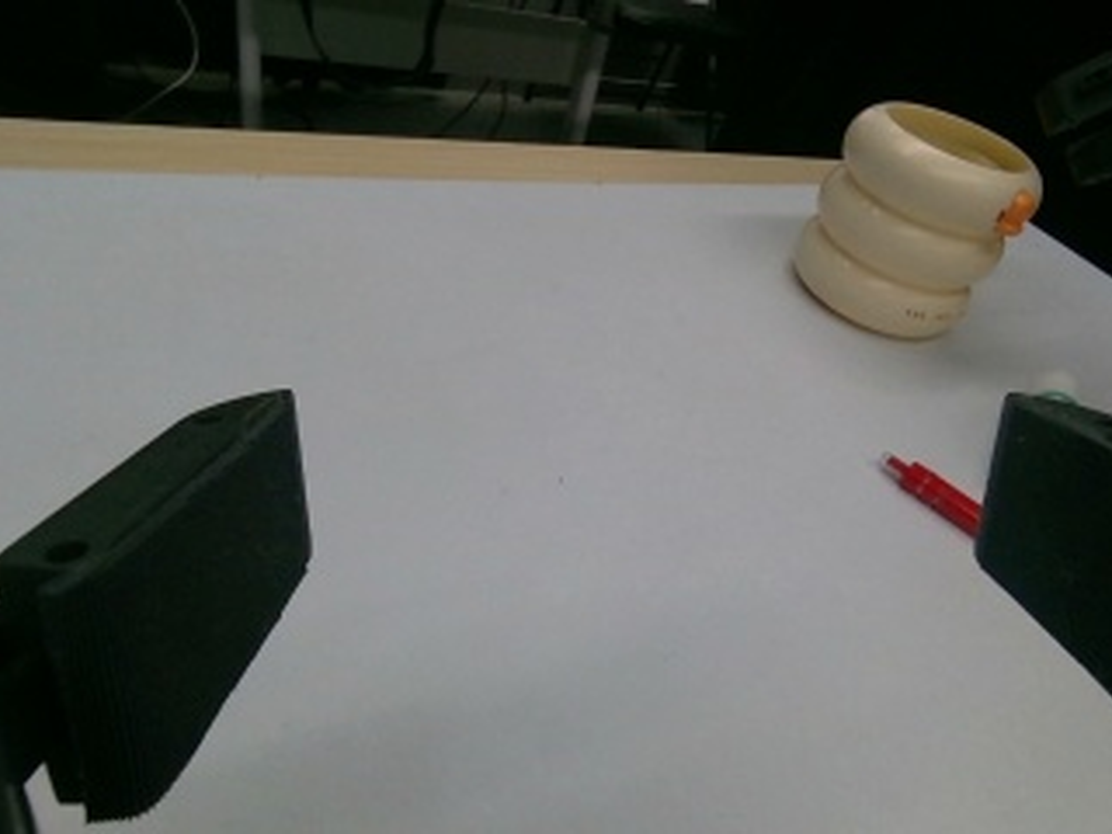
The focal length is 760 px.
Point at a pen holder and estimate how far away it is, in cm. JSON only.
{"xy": [933, 189], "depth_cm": 36.1}
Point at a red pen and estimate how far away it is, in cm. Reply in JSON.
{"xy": [950, 502], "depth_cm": 31.0}
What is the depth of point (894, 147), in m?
0.368
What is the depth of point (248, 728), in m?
0.185
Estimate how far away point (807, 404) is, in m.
0.348
